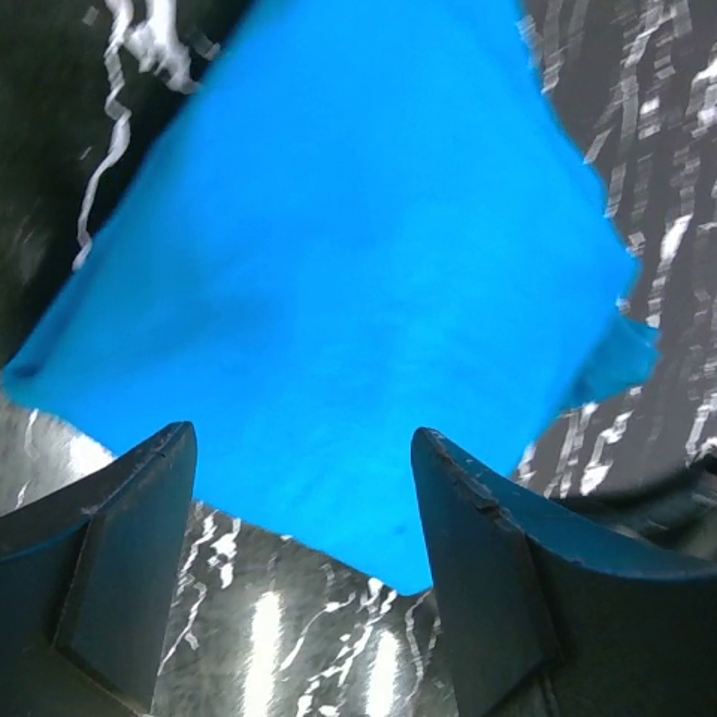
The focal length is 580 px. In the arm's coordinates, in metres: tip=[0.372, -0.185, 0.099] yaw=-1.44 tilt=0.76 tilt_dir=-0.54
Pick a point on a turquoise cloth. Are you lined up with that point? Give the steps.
Turquoise cloth: at (360, 250)
Spot straight below the gripper: (225, 383)
Error right in the picture ≈ 0.050 m
Error up in the picture ≈ 0.042 m
Picture right, in the arm's axes = (cos(yaw), sin(yaw)) = (cos(-1.44), sin(-1.44)) = (0.130, -0.991)
Picture up, in the arm's axes = (-sin(yaw), cos(yaw)) = (0.991, 0.130)
Move = error right * picture right + error up * picture up = 0.050 * (0.130, -0.991) + 0.042 * (0.991, 0.130) = (0.048, -0.044) m
Goal = tip + move = (0.372, -0.185) + (0.048, -0.044) = (0.420, -0.229) m
Length of the move = sqrt(0.048^2 + (-0.044)^2) = 0.065 m
Lined up (within 0.02 m)? 0.065 >= 0.02, so no
